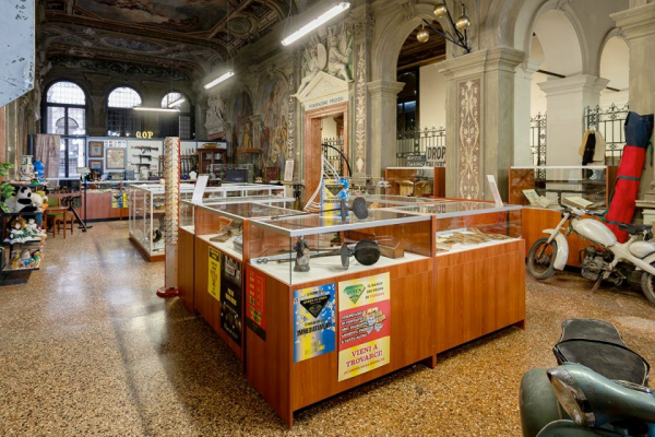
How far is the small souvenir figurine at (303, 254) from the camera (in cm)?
260.0
